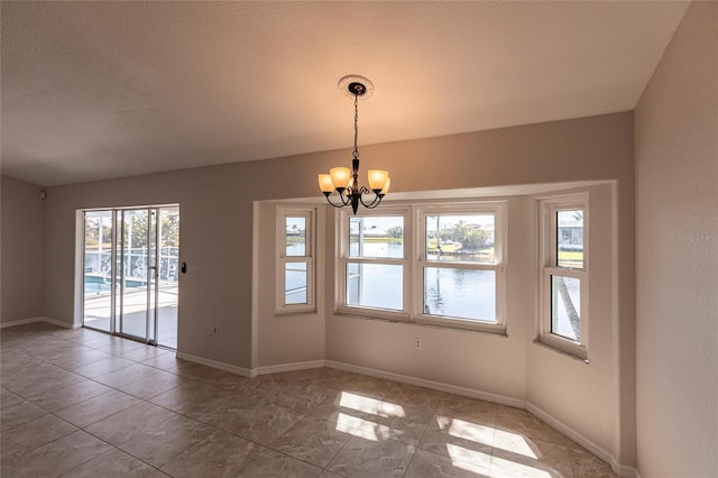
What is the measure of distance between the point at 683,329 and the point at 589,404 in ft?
4.13

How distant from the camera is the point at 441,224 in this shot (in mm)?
3451

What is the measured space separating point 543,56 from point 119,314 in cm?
648

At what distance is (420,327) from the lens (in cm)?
339

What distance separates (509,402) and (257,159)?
147 inches

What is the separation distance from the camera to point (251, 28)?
5.97 ft

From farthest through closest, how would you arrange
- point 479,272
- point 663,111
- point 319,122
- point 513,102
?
point 479,272 > point 319,122 > point 513,102 > point 663,111

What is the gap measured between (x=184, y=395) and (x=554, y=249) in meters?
3.92

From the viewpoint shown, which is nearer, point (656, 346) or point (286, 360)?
point (656, 346)

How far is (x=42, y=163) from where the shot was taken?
464 cm

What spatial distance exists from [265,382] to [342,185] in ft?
8.77

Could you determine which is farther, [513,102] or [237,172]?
[237,172]

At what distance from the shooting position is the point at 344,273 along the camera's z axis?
389 centimetres

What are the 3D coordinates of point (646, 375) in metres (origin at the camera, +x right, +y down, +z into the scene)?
(1.82, 0.86, 1.93)

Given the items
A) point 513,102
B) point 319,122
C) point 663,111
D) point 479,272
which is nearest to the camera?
point 663,111

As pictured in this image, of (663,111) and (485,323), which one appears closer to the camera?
(663,111)

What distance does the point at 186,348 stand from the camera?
4.10m

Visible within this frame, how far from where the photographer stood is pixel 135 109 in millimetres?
2822

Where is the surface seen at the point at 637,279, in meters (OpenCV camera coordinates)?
(1.88, 0.28, 2.06)

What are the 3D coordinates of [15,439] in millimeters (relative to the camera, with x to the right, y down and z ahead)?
(-2757, 1606, 2451)

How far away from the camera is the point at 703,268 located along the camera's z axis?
1308mm

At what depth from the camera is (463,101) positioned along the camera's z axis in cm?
229

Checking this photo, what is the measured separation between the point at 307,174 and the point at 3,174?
6.07 meters
